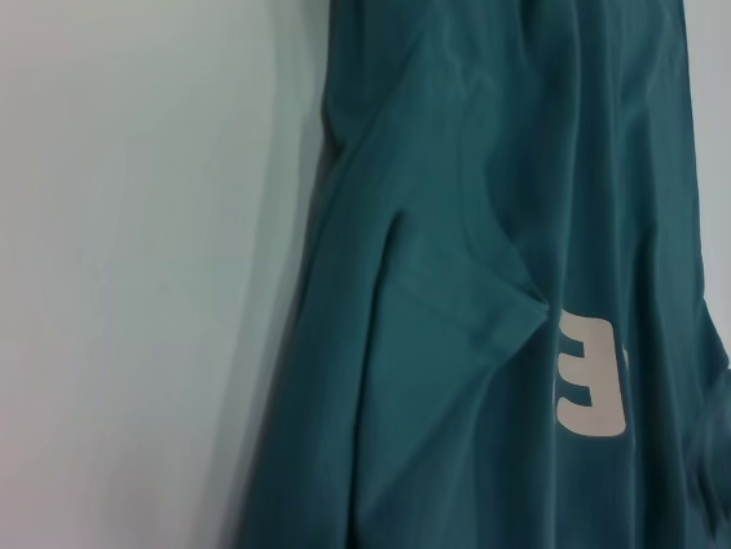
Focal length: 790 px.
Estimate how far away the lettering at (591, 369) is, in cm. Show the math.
Physical size ~ 5.4 cm
Edges: (590, 435), (593, 317)
Size in the image = sqrt((593 - 590)**2 + (435 - 317)**2) = 118 px
Distance = focal length * physical size / size in the image = 790 * 5.4 / 118 = 36.2 cm
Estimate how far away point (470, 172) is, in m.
0.291
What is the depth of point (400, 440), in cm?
22.4
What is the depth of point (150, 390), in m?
0.167
